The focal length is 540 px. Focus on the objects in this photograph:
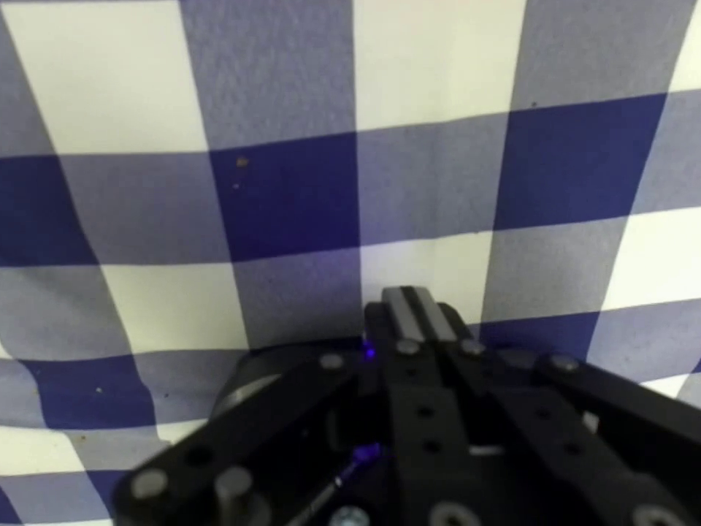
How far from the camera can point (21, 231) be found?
165 mm

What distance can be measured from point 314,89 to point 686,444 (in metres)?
0.117

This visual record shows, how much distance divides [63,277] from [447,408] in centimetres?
14.1

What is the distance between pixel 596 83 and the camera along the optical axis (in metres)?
0.157

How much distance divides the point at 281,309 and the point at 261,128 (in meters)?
0.069

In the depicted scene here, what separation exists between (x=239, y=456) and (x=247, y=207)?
94mm

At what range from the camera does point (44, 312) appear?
0.185 m

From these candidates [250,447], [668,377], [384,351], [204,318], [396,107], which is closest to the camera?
[250,447]

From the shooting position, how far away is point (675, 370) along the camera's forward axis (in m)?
0.231

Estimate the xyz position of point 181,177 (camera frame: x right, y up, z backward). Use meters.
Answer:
(-0.052, 0.026, -0.160)

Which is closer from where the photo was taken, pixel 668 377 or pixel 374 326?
pixel 374 326

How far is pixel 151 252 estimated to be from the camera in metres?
0.174

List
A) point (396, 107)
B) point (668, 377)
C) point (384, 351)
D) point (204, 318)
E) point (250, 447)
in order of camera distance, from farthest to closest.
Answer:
point (668, 377) → point (204, 318) → point (396, 107) → point (384, 351) → point (250, 447)

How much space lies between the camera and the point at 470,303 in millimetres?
198

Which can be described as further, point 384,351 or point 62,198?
point 62,198

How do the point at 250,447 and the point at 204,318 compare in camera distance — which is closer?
the point at 250,447

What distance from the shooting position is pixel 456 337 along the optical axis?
142 millimetres

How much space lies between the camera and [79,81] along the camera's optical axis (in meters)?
0.140

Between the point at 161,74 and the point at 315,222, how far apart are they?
0.063m

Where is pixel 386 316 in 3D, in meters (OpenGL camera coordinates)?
(0.010, -0.016, -0.159)

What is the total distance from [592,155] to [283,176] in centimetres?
9.4

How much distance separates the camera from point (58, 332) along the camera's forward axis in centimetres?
19.1

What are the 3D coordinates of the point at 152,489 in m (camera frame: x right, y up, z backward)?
(-0.031, -0.035, -0.080)
